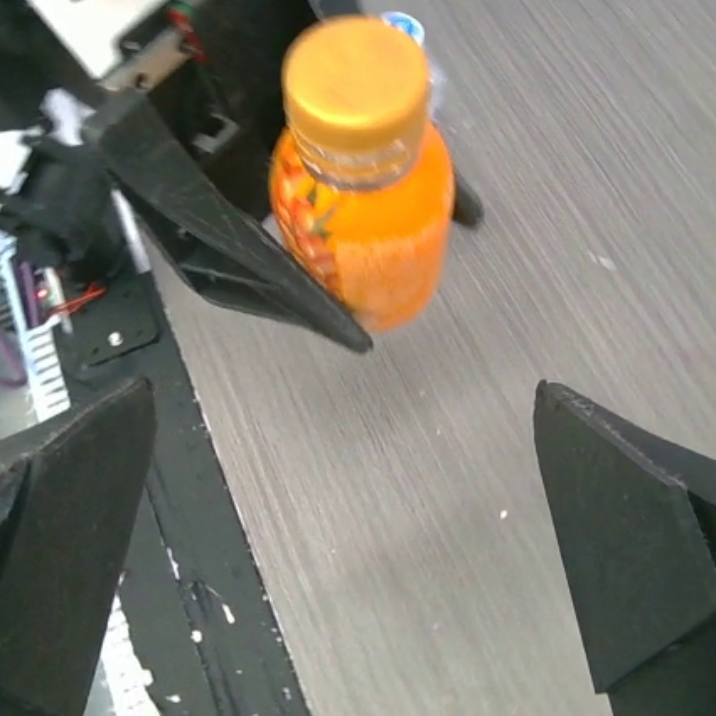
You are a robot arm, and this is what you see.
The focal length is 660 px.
gripper aperture needed for the squat orange bottle located at (363, 184)?
6.0 cm
i need the depth for the squat orange bottle located at (363, 184)
19.1 cm
